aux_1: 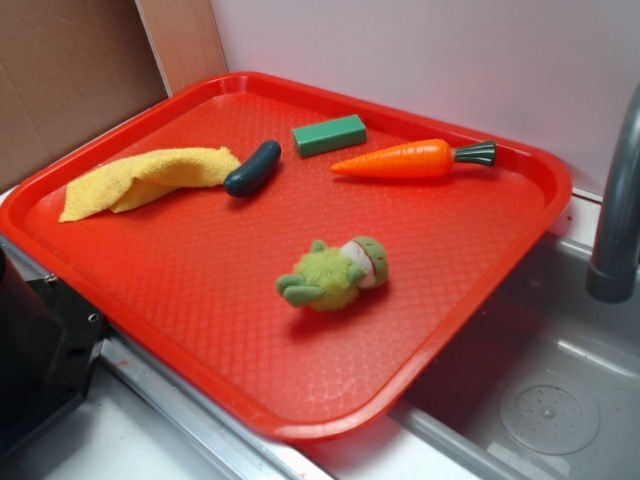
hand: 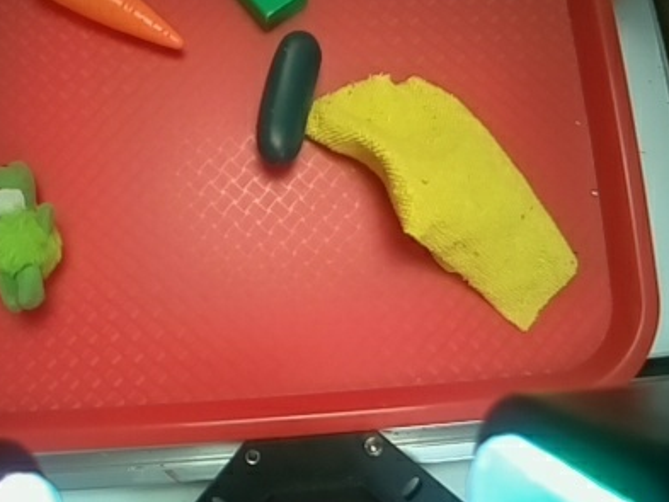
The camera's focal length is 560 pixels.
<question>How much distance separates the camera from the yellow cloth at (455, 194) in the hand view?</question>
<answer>274 millimeters.</answer>
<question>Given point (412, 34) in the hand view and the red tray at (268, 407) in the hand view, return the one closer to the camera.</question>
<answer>The red tray at (268, 407) in the hand view.</answer>
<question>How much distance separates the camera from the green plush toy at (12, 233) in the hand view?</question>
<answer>245 millimeters.</answer>
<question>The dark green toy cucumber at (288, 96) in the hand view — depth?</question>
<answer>278 millimeters.</answer>
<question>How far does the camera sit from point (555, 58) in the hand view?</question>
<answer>321 millimeters.</answer>
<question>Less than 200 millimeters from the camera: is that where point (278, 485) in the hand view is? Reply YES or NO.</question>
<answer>NO.</answer>
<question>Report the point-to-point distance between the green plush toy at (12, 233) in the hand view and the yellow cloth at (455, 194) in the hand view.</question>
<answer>208 millimeters.</answer>
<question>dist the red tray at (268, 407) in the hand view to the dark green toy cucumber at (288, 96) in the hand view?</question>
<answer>153 millimeters.</answer>
